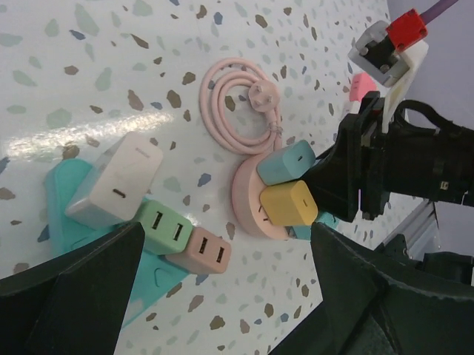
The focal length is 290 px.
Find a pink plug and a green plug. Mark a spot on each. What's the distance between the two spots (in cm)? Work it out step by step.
Pink plug: pixel (204, 252), depth: about 21.6 cm
Green plug: pixel (163, 225), depth: about 19.8 cm
Difference in the image plane: about 3.4 cm
Depth difference = 21.6 - 19.8 = 1.8 cm
Distance = sqrt(difference in the image plane^2 + depth difference^2) = sqrt(3.4^2 + 1.8^2) = 3.8 cm
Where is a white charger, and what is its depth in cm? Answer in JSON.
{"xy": [115, 185], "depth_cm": 16.8}
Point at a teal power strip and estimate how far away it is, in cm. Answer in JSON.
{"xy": [65, 194], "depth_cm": 19.4}
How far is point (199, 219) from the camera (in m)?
0.304
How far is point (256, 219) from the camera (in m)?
0.300
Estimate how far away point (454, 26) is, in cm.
56.8
